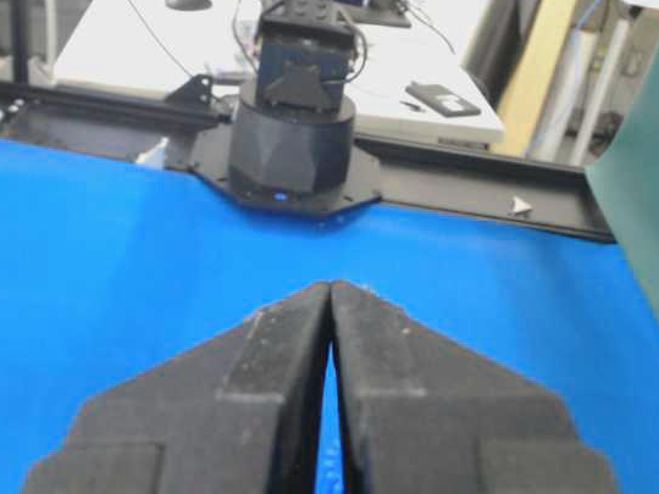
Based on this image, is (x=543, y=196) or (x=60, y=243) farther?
(x=543, y=196)

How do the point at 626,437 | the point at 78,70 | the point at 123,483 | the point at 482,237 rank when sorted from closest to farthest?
the point at 123,483 < the point at 626,437 < the point at 482,237 < the point at 78,70

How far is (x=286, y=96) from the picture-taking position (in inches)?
29.54

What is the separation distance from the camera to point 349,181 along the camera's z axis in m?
0.840

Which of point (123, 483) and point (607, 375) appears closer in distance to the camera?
point (123, 483)

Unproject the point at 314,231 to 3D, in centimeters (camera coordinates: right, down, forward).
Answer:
(-1.5, -1.5, 77.1)

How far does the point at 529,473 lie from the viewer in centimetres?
7.8

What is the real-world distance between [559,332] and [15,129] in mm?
608

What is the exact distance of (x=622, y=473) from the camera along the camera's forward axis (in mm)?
542

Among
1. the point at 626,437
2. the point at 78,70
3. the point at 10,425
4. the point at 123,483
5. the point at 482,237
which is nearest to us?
the point at 123,483

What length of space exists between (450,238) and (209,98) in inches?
14.15

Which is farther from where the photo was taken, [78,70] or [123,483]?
[78,70]

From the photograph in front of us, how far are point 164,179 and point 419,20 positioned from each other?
3.200ft

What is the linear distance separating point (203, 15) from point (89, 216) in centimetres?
77.5

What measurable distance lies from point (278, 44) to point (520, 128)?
175.6 cm

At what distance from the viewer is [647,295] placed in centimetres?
72.7

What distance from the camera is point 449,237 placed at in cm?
80.4

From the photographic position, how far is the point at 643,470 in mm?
548

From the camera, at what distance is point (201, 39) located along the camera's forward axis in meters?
1.275

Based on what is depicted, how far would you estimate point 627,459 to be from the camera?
0.556 metres

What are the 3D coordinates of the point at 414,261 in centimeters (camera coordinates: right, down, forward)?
(8.0, 1.4, 75.0)

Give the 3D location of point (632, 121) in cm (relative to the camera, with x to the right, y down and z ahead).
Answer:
(30.0, -12.5, 78.7)
